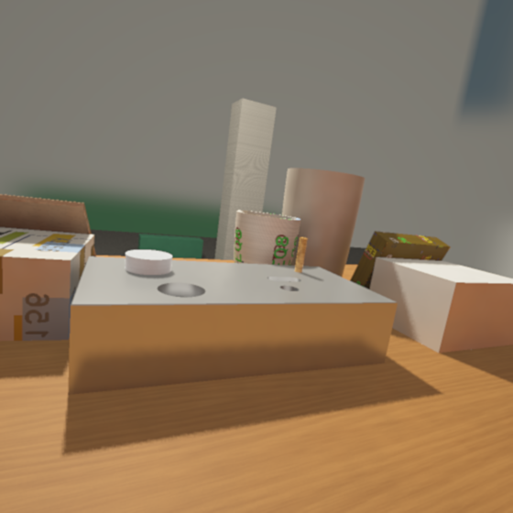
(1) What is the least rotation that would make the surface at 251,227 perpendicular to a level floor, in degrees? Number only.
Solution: 2
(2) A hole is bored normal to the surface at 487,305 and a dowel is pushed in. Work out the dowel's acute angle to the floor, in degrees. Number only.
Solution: 0
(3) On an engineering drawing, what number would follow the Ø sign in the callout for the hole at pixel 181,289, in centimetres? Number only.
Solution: 3
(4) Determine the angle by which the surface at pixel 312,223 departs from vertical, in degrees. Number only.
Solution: 2
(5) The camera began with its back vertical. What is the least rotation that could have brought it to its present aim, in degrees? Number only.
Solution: 10
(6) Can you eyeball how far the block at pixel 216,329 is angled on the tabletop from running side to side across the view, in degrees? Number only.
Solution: 22
